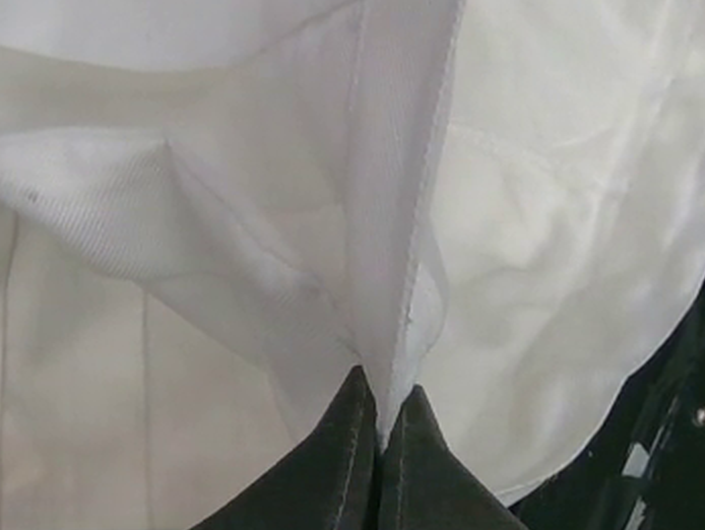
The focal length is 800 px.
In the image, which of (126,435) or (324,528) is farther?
(126,435)

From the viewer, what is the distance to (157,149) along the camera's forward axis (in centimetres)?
22.9

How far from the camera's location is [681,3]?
0.793ft

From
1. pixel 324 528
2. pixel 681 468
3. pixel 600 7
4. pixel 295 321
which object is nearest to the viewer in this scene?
pixel 324 528

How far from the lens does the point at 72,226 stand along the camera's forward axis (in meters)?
0.229

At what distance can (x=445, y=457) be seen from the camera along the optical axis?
0.100 m

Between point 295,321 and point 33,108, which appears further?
point 33,108

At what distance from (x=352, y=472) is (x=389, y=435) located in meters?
0.015

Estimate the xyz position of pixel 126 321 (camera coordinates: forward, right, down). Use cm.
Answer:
(29.4, -8.1, 2.1)

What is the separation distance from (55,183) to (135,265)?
3.0 centimetres

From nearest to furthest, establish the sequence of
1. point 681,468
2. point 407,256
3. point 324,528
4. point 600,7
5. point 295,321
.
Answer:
1. point 324,528
2. point 407,256
3. point 295,321
4. point 600,7
5. point 681,468

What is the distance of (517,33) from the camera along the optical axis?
0.771 ft

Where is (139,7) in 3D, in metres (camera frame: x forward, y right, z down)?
(0.263, -0.067, -0.082)

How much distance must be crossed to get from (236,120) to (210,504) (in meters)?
0.145

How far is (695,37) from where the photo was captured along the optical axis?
0.798 feet

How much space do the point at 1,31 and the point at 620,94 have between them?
195 millimetres

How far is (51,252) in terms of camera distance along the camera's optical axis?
0.282 meters

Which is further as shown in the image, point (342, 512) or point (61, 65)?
point (61, 65)

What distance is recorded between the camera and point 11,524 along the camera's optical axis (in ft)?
0.908

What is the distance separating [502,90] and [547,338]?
0.075m

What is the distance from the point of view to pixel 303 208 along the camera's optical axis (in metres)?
0.216

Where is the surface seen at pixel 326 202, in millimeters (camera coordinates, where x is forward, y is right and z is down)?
(212, -7, -16)

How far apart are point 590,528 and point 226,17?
27.9 cm
